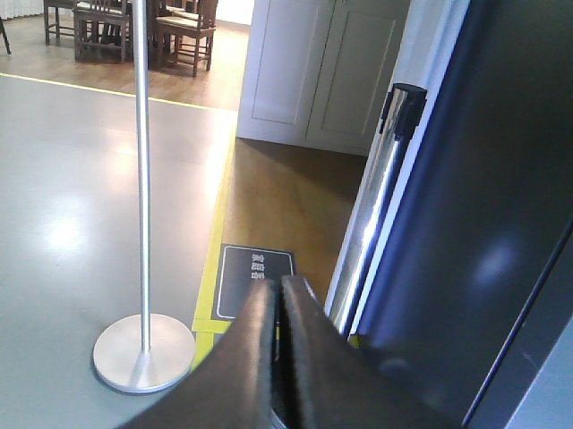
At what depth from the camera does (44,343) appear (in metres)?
1.21

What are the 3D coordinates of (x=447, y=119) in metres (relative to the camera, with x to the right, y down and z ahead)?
(0.385, -0.167, 0.989)

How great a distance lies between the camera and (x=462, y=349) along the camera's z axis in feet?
2.72

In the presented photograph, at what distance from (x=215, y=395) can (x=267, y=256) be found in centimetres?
170.4

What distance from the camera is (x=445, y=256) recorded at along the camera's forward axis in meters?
0.93

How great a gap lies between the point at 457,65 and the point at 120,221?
137.5 cm

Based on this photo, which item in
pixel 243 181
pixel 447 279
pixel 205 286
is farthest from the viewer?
pixel 243 181

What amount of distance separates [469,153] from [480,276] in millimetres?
251

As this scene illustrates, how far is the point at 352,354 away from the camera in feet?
0.26

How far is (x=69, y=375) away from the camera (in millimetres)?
1142

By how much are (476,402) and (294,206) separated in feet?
4.86

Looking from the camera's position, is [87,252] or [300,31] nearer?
[87,252]

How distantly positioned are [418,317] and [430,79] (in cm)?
54.1

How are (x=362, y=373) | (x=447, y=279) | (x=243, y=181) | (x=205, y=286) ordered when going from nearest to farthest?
(x=362, y=373) < (x=447, y=279) < (x=205, y=286) < (x=243, y=181)

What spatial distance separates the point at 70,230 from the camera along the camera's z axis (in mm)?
1694

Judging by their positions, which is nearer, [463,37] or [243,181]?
[463,37]

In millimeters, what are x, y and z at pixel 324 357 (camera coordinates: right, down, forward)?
(9, 29, 78)

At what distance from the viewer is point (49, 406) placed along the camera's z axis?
3.472ft

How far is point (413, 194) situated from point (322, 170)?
62.05 inches

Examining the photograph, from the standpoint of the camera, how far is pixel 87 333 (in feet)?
4.16

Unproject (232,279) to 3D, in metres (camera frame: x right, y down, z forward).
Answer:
(-0.150, 0.308, 1.608)

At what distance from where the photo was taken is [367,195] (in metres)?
0.96

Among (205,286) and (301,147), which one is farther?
(301,147)
